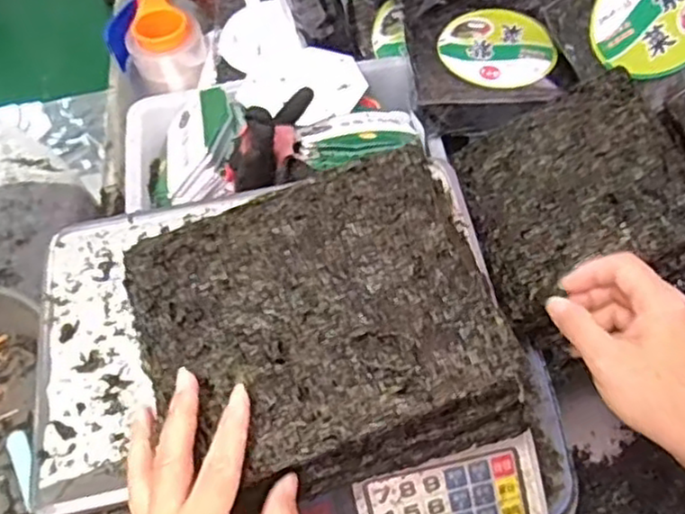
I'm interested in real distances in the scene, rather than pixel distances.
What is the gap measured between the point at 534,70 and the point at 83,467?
60.9cm

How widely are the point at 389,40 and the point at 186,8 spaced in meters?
0.39

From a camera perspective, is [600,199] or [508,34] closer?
[600,199]

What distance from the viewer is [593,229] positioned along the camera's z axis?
1.788ft

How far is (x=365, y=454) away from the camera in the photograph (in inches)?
15.60

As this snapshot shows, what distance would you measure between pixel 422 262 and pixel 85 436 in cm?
25.3

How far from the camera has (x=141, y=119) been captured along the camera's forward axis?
0.93 meters

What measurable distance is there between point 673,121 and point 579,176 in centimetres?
11.5

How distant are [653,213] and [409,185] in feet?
0.71

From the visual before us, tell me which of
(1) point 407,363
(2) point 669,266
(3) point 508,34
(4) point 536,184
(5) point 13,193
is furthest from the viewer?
(5) point 13,193

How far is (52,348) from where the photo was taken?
518mm

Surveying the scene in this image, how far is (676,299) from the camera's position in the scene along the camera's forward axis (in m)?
0.36

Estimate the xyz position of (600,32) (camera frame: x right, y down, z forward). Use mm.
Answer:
(286, -243, 747)

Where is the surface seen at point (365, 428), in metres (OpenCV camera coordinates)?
(0.014, 0.092, 0.362)

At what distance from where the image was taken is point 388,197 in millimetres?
449

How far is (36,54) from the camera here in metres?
2.69

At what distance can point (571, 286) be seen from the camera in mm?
402

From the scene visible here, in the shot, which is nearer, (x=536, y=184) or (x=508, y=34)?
(x=536, y=184)

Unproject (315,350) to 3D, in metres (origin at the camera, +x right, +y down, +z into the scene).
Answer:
(-0.013, 0.054, 0.394)

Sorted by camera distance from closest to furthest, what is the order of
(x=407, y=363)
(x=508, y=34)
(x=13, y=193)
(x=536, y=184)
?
1. (x=407, y=363)
2. (x=536, y=184)
3. (x=508, y=34)
4. (x=13, y=193)

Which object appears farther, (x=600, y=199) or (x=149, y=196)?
(x=149, y=196)

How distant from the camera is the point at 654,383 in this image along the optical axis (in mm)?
342

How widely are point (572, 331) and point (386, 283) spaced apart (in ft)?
0.37
